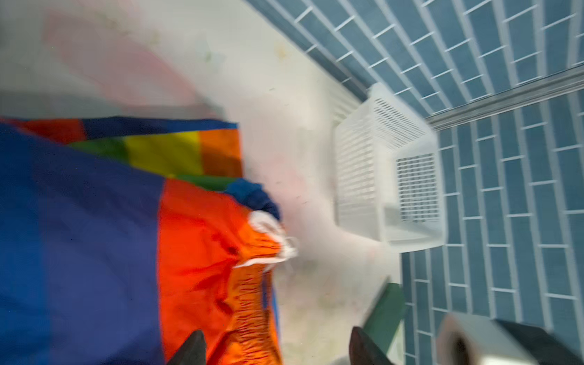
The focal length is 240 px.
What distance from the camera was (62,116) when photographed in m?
0.19

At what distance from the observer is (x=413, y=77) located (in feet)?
1.88

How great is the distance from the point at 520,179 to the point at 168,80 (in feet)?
2.44

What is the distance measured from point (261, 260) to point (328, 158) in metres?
0.29

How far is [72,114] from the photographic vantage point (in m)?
0.20

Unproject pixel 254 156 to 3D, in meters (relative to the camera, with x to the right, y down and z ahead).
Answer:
(-0.054, -0.033, 0.332)

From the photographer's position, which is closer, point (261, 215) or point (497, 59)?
point (261, 215)

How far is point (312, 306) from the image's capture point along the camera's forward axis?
37.6 cm

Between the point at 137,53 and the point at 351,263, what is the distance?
1.495ft

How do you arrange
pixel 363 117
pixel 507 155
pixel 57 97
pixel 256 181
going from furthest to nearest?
1. pixel 507 155
2. pixel 363 117
3. pixel 256 181
4. pixel 57 97

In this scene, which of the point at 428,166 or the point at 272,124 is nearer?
the point at 272,124

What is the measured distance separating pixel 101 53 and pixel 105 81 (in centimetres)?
2.5

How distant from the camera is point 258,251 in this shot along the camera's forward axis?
203 mm

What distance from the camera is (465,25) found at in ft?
1.47

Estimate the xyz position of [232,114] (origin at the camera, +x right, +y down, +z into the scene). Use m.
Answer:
(-0.081, -0.083, 0.315)

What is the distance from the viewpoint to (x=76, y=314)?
0.14 m

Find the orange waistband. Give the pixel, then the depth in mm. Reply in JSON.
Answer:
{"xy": [254, 318], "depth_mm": 222}

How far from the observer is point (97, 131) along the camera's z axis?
199mm
